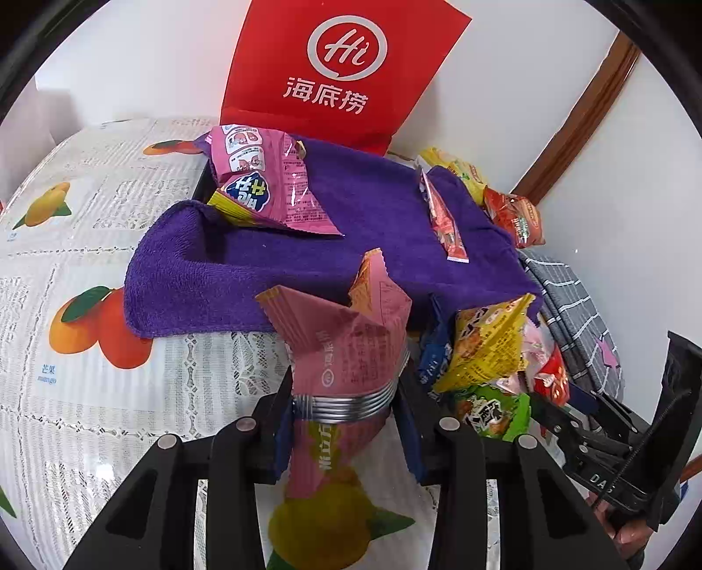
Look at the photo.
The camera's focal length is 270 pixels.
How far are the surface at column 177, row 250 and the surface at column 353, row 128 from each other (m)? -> Estimated: 0.273 meters.
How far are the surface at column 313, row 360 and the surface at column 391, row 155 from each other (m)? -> Estimated: 0.447 meters.
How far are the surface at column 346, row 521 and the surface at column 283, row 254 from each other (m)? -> Estimated: 0.170 meters.
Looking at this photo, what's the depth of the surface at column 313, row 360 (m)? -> I'd say 0.089 meters.
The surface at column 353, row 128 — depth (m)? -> Looks like 0.283 meters.
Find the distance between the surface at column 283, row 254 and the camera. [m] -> It's roughly 0.184 meters from the lens.
